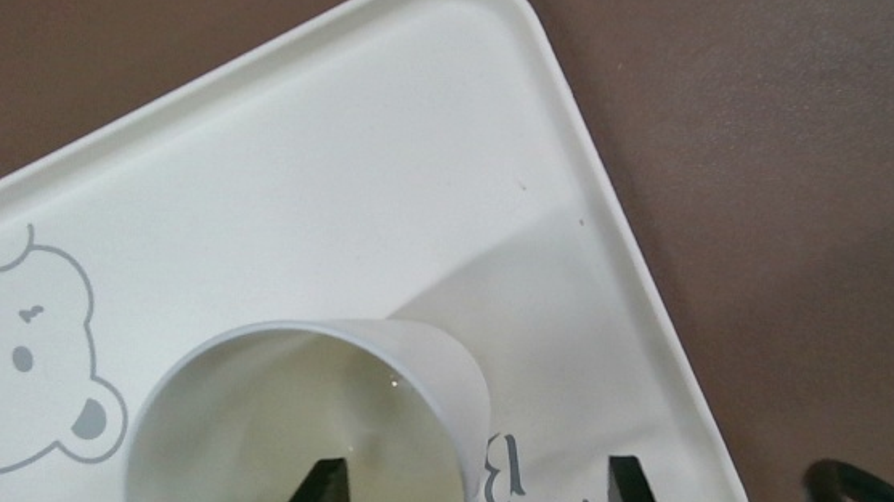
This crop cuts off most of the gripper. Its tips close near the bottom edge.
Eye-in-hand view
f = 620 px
> tcp to the tray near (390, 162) along the approach axis, how far
(Unit: mm) Tell me briefly.
It's 56 millimetres.
> Would the tool's pointing direction hit within 10 millimetres of the cup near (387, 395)?
No.
> In the wrist view, how should the gripper be shifted to sit in line with the tray? (Unit: mm) Tell me briefly.
Shift 31 millimetres left and 85 millimetres up.
> How much approach distance remains between the fingertips and the cup? (Unit: mm) Tell me briefly.
Approx. 44 millimetres.
